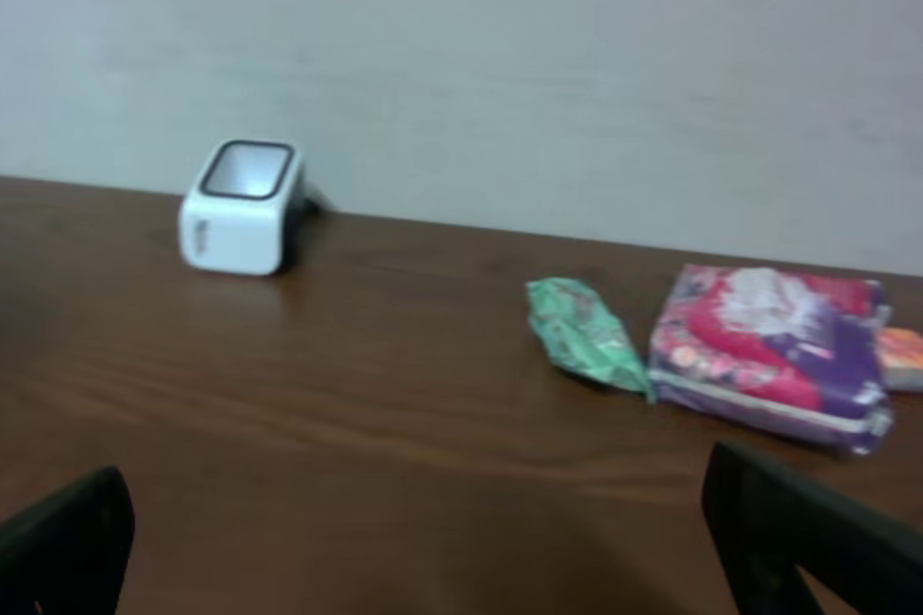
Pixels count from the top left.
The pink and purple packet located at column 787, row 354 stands 7 cm high.
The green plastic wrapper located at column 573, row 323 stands 4 cm high.
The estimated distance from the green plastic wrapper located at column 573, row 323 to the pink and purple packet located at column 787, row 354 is 13 cm.
